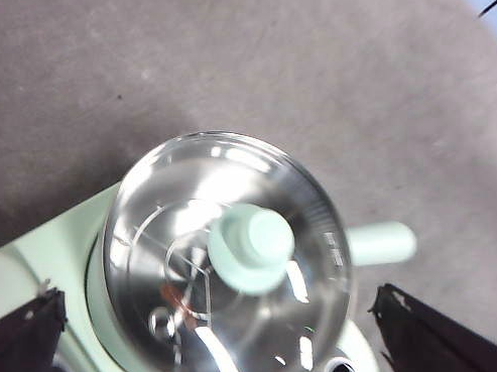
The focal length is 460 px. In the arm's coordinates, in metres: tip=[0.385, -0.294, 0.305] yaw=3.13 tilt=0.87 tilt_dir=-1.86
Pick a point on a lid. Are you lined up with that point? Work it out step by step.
Lid: pixel (228, 265)
Where the gripper would land, going straight down: (146, 359)
Offset right in the image ≈ 0.036 m
Offset up in the image ≈ 0.045 m
Image right, in the arm's axes = (cos(yaw), sin(yaw)) = (cos(3.13), sin(3.13)) = (-1.000, 0.012)
Image up, in the arm's axes = (-sin(yaw), cos(yaw)) = (-0.012, -1.000)
Move = offset right · image right + offset up · image up = 0.036 · (-1.000, 0.012) + 0.045 · (-0.012, -1.000) = (-0.037, -0.045) m
New position = tip + move = (0.385, -0.294) + (-0.037, -0.045) = (0.348, -0.339) m
Distance to move = √((-0.037)² + (-0.045)²) = 0.058 m
Lined up (within 0.02 m)? 0.058 ≥ 0.02, so no
